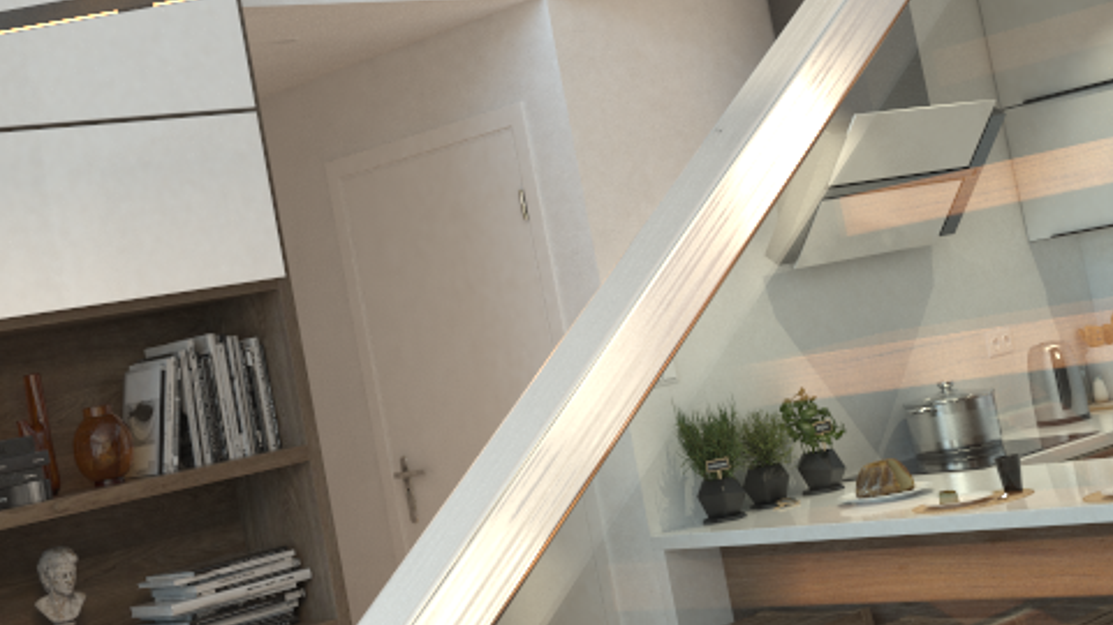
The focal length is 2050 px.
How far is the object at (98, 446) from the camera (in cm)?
444.1
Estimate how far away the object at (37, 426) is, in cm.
443.2
